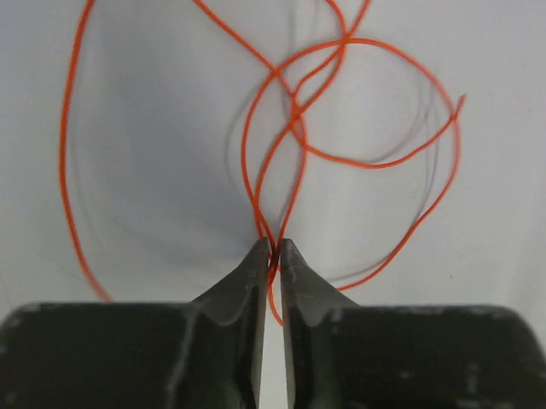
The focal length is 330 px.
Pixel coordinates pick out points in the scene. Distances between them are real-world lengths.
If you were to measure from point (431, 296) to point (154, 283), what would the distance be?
0.152 metres

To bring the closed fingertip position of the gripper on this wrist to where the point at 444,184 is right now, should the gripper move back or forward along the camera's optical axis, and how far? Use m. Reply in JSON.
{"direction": "forward", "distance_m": 0.021}

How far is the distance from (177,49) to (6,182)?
0.077 meters

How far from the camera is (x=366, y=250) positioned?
17.0cm

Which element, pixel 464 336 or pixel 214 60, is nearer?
pixel 464 336

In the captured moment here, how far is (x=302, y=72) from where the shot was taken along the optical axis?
133 millimetres

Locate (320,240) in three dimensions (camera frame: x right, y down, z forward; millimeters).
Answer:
(21, 16, 160)

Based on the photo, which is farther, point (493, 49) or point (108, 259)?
point (493, 49)

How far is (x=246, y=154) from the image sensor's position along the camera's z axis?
0.449ft

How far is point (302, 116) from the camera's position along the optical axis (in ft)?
0.455

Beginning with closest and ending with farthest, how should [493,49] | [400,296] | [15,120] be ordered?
[15,120], [493,49], [400,296]

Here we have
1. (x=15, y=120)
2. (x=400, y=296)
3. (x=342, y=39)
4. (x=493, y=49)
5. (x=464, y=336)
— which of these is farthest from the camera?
(x=400, y=296)

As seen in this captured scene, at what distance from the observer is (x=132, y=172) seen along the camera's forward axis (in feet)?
0.415

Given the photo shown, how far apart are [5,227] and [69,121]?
0.046m

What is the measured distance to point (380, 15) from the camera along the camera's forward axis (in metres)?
0.135

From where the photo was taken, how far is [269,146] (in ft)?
0.455

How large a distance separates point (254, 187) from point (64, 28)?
85 millimetres

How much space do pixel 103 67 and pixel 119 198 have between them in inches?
1.86

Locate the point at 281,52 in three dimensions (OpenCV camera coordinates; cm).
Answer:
(0.2, -6.0, 12.9)

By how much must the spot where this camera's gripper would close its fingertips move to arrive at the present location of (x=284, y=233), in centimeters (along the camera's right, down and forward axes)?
(0.6, -0.5, 0.3)

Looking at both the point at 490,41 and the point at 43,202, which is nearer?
the point at 43,202

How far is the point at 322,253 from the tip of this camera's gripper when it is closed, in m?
0.028

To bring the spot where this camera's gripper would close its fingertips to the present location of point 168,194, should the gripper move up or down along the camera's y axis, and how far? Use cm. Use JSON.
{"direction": "up", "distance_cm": 2.3}

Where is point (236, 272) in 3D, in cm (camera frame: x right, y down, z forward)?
(-1.2, 2.1, 10.6)

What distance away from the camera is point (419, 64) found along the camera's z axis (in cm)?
14.6

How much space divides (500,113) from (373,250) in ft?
0.310

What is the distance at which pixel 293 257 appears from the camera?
0.398 ft
